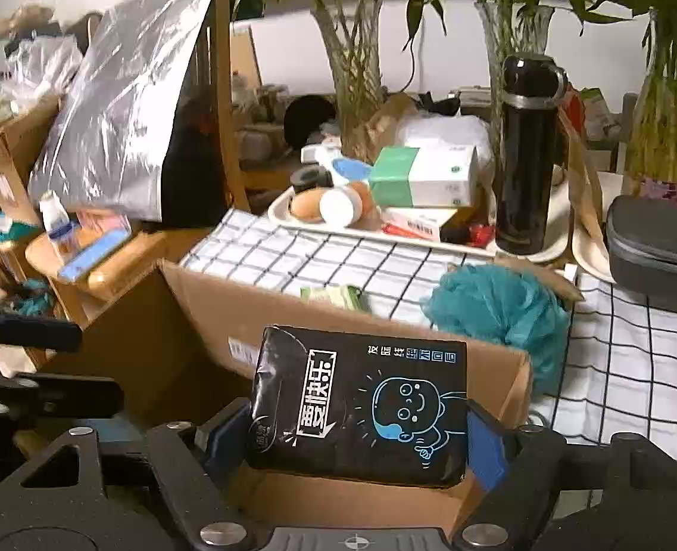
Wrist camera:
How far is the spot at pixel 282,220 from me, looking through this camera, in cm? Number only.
66.9

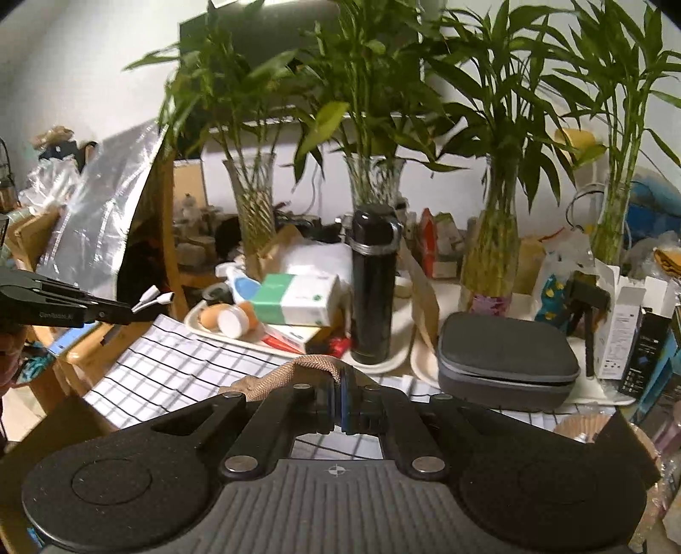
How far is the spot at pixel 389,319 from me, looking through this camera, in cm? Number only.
47.3

